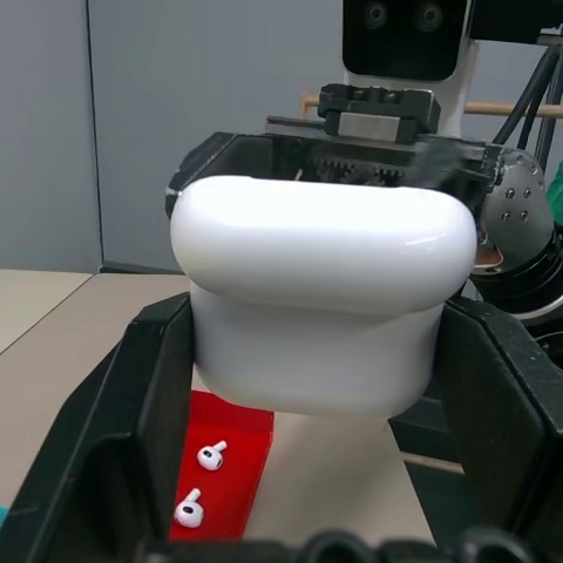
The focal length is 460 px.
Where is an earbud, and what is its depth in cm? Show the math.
Pixel: (188, 513)
Edge pixels: (189, 493), (189, 527)
Apparent span = 527 - 493 = 34 px
Real span ≈ 2.1 cm
Depth = focal length × real span / apparent span = 460 × 2.1 / 34 = 28.4 cm
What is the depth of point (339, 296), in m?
0.08
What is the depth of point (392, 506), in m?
0.31
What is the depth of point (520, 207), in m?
0.24
